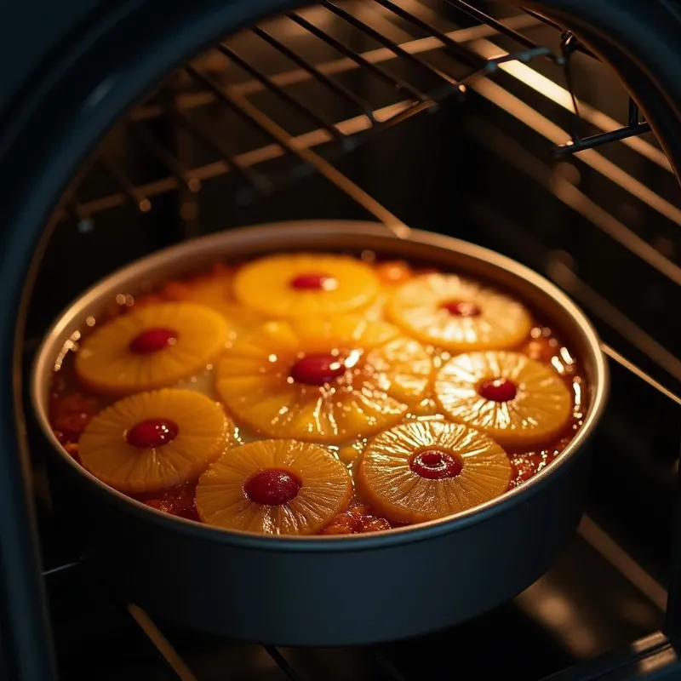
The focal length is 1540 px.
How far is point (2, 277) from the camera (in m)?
0.457
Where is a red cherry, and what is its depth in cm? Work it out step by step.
Location: (272, 487)
Endpoints: (243, 490), (302, 483)
Span in the image = √((302 - 243)² + (490 - 483)²) = 59 px
Real span ≈ 2.3 cm
Depth = focal length · real span / span in the image = 1540 · 2.3 / 59 = 60.0 cm
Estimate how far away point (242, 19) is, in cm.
45.0
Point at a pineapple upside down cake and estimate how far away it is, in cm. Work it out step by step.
Location: (318, 396)
Endpoints: (50, 400), (582, 392)
Span in the image = √((582 - 50)² + (400 - 392)²) = 532 px
Real span ≈ 22.5 cm
Depth = focal length · real span / span in the image = 1540 · 22.5 / 532 = 65.1 cm
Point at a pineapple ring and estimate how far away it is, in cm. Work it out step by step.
Location: (323, 379)
Endpoints: (215, 384), (432, 372)
Span in the image = √((432 - 215)² + (384 - 372)²) = 217 px
Real span ≈ 9.3 cm
Depth = focal length · real span / span in the image = 1540 · 9.3 / 217 = 66.0 cm
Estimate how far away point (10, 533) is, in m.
0.481
